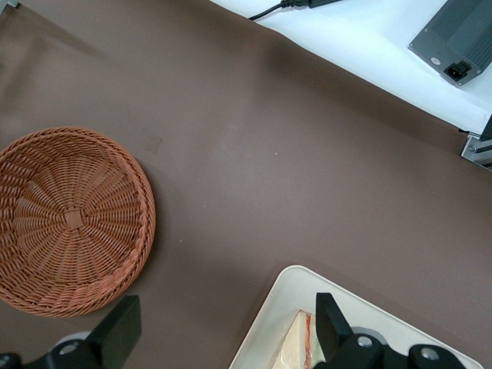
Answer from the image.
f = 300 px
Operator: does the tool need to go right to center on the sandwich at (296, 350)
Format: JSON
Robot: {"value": true}
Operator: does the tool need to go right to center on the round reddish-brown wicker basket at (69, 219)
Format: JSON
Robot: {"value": false}
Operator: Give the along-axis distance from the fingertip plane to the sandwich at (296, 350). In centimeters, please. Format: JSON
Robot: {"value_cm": 28.8}
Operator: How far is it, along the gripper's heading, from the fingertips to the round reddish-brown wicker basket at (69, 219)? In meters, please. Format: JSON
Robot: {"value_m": 0.335}
